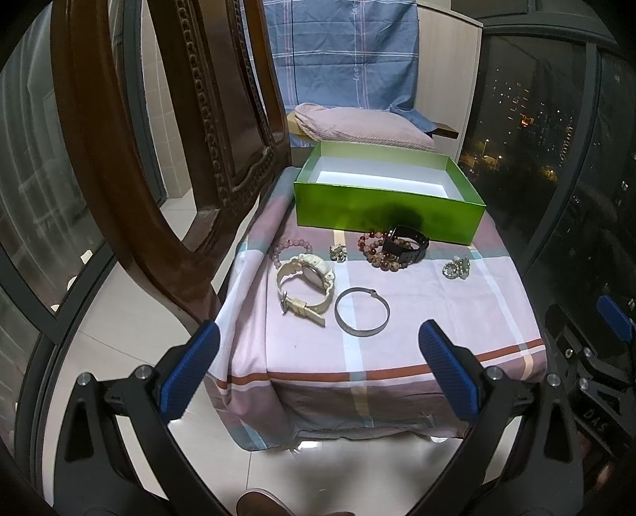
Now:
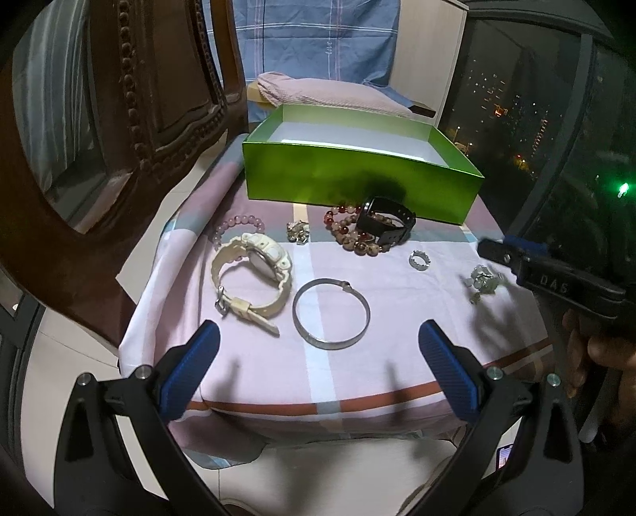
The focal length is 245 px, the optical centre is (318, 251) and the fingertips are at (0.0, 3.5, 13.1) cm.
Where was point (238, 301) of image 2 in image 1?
[297, 301]
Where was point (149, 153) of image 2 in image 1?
[228, 193]
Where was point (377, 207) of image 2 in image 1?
[398, 233]
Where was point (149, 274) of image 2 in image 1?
[229, 282]
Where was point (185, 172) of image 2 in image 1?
[251, 206]
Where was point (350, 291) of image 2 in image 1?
[376, 296]
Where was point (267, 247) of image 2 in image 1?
[318, 264]
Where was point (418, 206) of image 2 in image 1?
[433, 231]
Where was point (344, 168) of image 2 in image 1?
[372, 202]
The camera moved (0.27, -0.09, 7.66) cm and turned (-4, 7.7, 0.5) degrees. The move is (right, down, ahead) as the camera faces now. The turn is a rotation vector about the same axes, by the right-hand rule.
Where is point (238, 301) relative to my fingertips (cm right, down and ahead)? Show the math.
Same point in image 1: (297, 301)
Lens distortion: too large to triangulate
Depth by eye ≈ 15.8 cm
Right of the camera ≈ -5.4 cm
Down from the camera ≈ 3.4 cm
From the fingertips = (right, down, depth) − fingertips = (-5.4, 3.4, 15.8) − (0.0, 3.5, 13.1) = (-5.4, -0.1, 2.7) cm
Between the fingers? no
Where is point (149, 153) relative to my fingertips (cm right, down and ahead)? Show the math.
Same point in image 1: (228, 193)
Lens distortion: too large to triangulate
Depth by eye ≈ 14.0 cm
Right of the camera ≈ -12.7 cm
Down from the camera ≈ -7.4 cm
From the fingertips = (right, down, depth) − fingertips = (-12.7, -7.4, 14.0) − (0.0, 3.5, 13.1) = (-12.7, -10.9, 0.9) cm
Between the fingers? no
